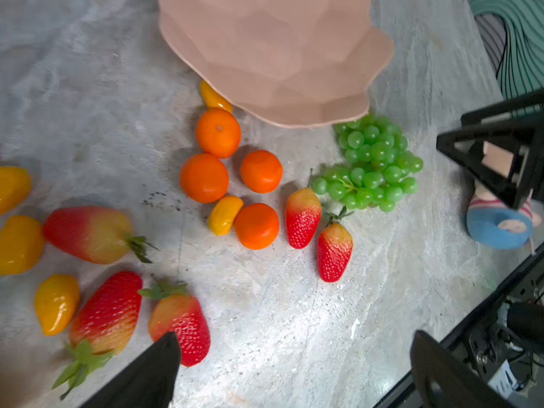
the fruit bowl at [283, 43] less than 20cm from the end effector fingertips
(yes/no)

no

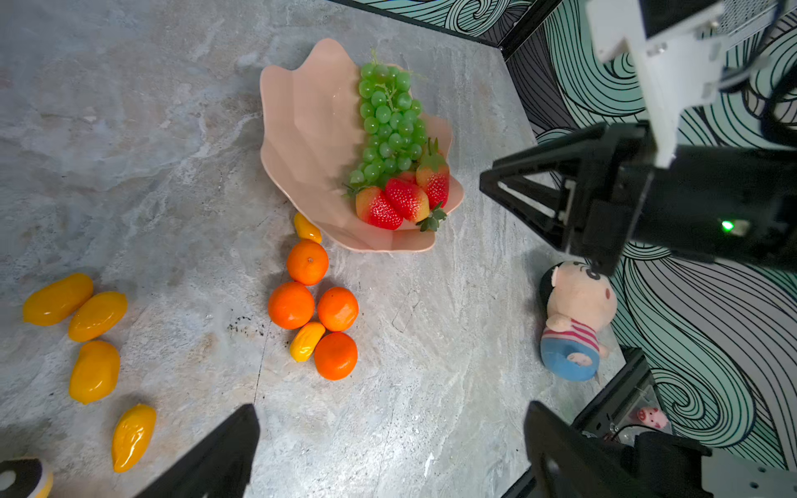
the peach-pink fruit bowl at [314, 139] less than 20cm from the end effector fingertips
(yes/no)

no

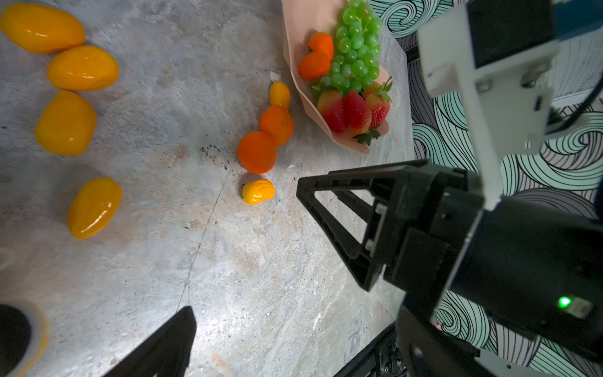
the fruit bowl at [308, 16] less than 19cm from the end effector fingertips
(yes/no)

no

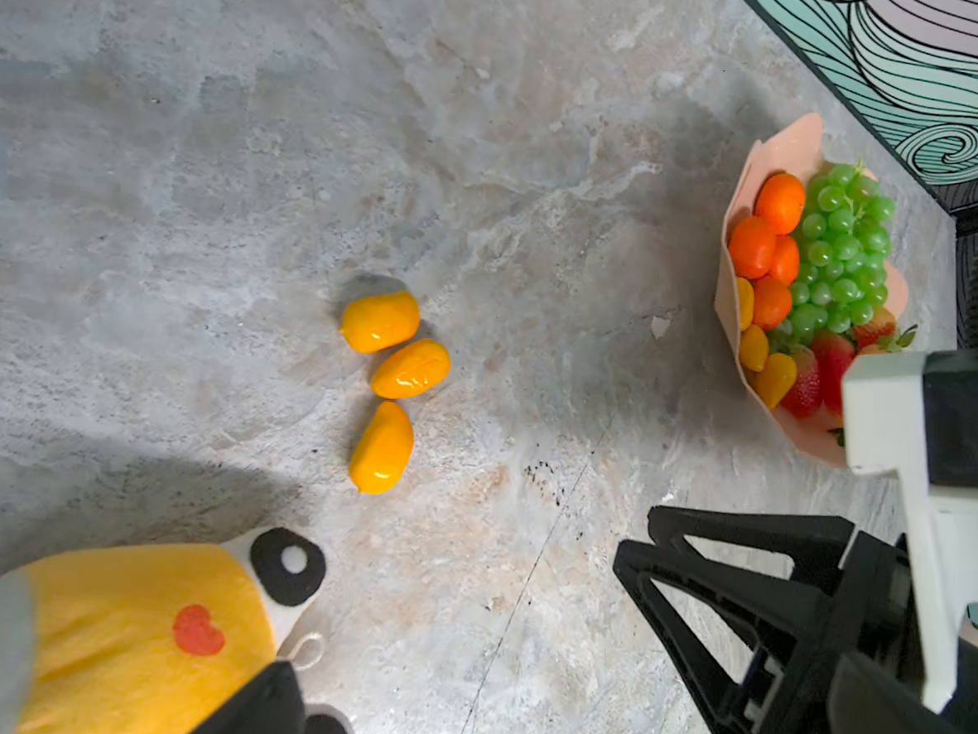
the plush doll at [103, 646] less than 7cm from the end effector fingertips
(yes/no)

no

